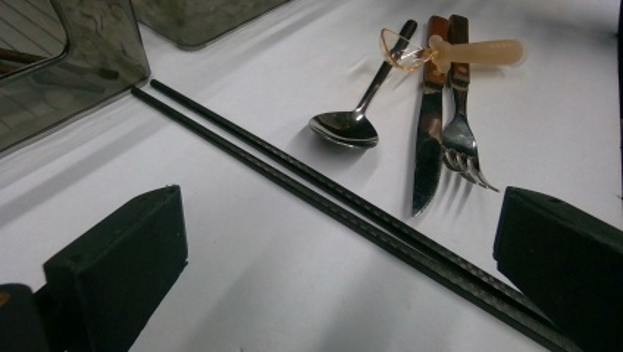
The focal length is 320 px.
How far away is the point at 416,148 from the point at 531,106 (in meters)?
0.117

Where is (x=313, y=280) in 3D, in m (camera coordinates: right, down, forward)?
(0.001, 0.042, 0.128)

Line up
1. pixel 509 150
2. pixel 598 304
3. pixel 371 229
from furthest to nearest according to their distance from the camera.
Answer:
pixel 509 150
pixel 371 229
pixel 598 304

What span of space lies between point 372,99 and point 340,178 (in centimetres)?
6.9

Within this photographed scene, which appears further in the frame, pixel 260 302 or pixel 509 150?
pixel 509 150

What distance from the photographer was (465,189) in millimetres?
168

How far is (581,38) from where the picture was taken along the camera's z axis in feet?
1.002

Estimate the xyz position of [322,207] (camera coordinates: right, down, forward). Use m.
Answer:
(0.005, 0.015, 0.148)

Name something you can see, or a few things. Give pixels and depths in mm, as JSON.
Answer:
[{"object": "black chopsticks", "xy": [332, 188], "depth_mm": 154}, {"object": "metal spoon", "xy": [346, 126], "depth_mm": 173}, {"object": "fork", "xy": [462, 138], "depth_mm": 185}, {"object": "knife", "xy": [428, 125], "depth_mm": 185}, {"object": "small amber plastic spoon", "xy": [470, 50], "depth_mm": 218}]

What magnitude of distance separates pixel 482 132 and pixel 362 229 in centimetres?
11.4

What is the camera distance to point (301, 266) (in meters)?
0.131

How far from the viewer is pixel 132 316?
6.7 cm

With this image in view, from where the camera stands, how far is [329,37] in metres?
0.238

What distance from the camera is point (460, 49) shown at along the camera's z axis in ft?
0.708

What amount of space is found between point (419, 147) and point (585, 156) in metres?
0.119

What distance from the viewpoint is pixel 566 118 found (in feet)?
0.732

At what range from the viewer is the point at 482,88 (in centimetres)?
22.8

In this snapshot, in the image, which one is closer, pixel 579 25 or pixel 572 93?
pixel 572 93
